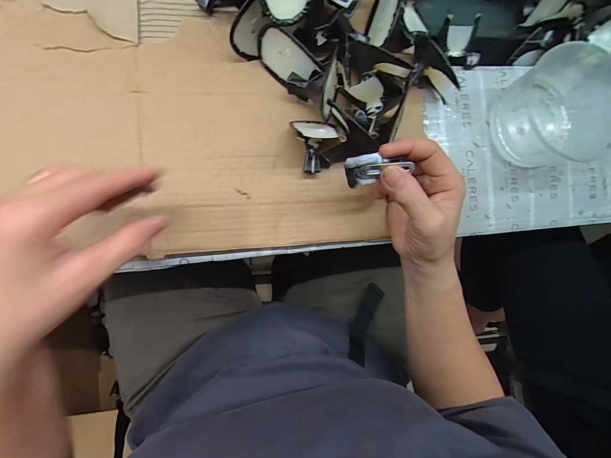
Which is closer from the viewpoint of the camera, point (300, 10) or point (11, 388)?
point (11, 388)

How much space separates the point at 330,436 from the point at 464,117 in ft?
1.164

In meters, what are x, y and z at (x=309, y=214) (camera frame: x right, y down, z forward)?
(0.004, -0.015, 0.318)

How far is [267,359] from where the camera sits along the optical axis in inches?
12.35

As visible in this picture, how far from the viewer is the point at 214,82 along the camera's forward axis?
310 mm

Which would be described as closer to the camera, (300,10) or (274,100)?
(300,10)

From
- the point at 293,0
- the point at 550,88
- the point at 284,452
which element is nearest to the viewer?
the point at 284,452

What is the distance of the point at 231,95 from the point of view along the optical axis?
311mm

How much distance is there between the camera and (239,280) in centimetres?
84.3

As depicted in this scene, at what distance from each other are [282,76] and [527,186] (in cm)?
31.2

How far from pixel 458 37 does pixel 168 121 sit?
0.358 m

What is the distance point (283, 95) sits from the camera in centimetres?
32.0

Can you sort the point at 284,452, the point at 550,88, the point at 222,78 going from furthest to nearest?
1. the point at 550,88
2. the point at 222,78
3. the point at 284,452

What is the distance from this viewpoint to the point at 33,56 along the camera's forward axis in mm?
284

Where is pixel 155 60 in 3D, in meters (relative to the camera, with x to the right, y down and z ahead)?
(-0.148, -0.165, 0.303)

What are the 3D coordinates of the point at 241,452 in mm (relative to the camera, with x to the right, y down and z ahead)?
(-39, 138, 185)

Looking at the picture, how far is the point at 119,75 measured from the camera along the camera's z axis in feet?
0.966

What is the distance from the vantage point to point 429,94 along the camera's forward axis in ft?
1.161

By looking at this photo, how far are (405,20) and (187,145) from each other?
0.861 feet

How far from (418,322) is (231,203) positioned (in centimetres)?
23.5

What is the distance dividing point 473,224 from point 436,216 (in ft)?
0.452

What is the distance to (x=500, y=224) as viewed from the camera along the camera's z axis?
36.6cm

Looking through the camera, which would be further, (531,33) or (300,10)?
(531,33)
